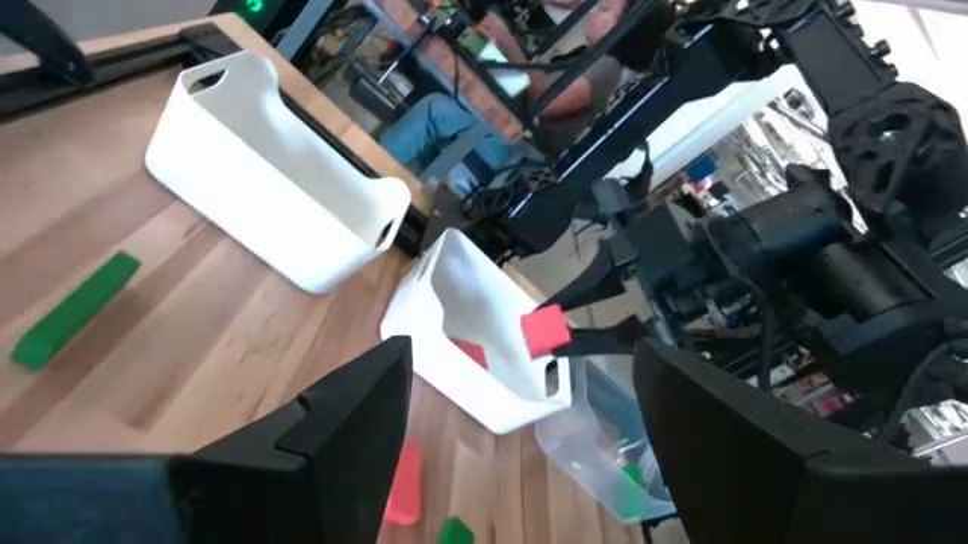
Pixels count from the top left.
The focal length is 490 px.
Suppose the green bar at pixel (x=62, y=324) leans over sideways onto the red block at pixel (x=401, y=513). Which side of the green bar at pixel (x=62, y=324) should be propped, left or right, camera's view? Right.
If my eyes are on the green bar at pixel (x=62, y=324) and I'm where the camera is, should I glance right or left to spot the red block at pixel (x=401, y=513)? Right.
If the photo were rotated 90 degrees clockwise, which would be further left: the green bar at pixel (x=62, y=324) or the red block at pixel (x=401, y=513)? The red block.
